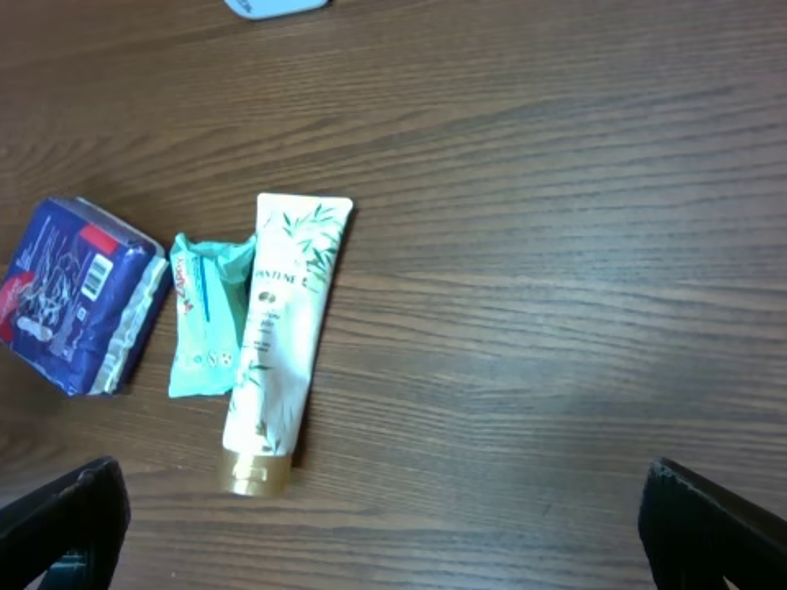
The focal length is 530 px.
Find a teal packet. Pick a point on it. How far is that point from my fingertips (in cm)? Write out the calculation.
Where the fingertips would meet: pixel (379, 487), depth ≈ 9.5 cm
Teal packet: pixel (212, 263), depth ≈ 39.3 cm
Ahead = object depth - fingertip depth = 39.3 - 9.5 = 29.8 cm
Right of the fingertips ≈ -12.4 cm
Down from the fingertips ≈ -5.6 cm
Total distance = √(ahead² + right² + down²) = √(29.8² + (-12.4)² + (-5.6)²) = 32.8 cm
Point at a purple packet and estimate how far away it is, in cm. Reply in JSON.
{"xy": [77, 302], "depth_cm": 40.3}
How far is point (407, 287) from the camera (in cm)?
37.6
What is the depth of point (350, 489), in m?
0.375
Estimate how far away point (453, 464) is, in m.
0.352
